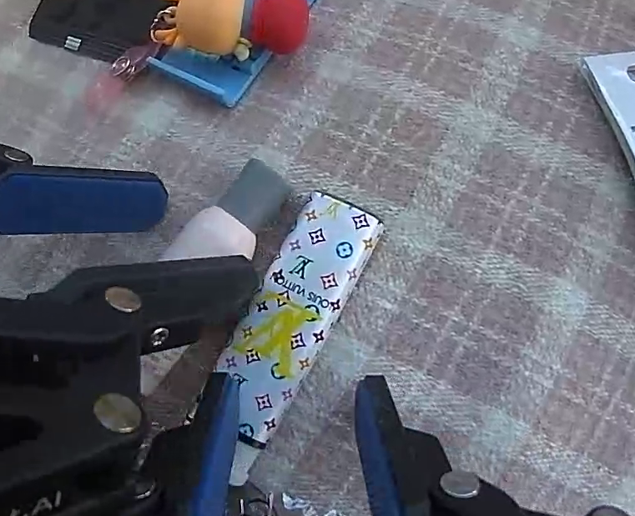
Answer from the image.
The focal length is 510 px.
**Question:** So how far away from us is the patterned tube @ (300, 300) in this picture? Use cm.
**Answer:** 12.9 cm.

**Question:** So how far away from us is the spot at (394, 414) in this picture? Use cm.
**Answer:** 10.4 cm.

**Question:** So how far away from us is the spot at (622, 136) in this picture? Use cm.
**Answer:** 12.8 cm.

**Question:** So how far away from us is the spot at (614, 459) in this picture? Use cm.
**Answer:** 11.6 cm.

